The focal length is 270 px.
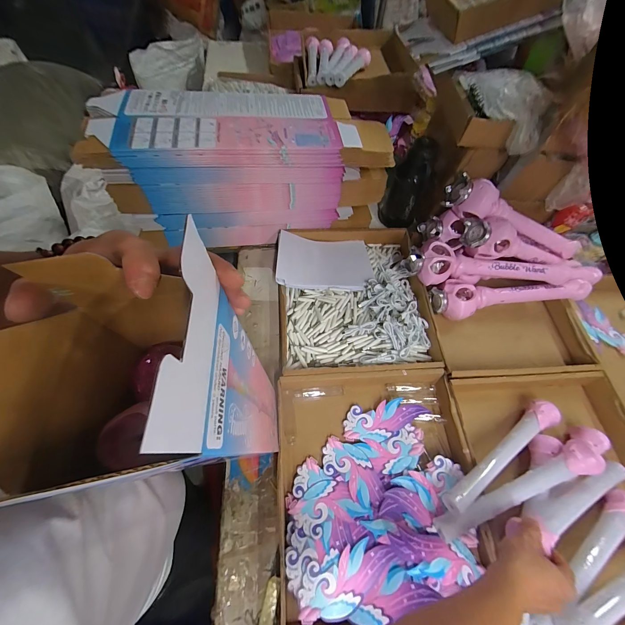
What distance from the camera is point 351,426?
21.44 inches

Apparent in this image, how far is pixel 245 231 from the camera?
2.290 feet

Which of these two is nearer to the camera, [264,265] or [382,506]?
[382,506]

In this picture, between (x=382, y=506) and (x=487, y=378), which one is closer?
(x=382, y=506)

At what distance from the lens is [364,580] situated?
1.374 feet

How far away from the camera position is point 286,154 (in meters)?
0.531

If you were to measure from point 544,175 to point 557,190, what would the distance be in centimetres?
5.7

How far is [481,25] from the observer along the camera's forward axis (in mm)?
561

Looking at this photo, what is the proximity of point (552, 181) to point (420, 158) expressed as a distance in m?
0.314

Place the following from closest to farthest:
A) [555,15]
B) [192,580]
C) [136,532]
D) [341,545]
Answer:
[136,532], [341,545], [555,15], [192,580]

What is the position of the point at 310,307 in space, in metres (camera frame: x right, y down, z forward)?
(-0.005, -0.011, 0.650)

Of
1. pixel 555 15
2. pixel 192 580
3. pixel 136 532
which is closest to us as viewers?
pixel 136 532

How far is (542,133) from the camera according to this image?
525 millimetres

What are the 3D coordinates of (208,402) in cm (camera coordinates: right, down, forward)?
(-6.0, 5.2, 15.9)

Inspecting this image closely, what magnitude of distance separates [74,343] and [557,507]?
26.80 inches

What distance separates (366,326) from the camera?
0.623 m

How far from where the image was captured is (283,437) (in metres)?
0.515

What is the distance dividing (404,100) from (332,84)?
281mm

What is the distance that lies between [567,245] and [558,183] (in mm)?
157

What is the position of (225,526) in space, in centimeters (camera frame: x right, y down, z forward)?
(-14.7, 36.4, 46.6)

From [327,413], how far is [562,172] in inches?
29.57

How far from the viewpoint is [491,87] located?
0.545m

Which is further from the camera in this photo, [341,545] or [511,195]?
[511,195]
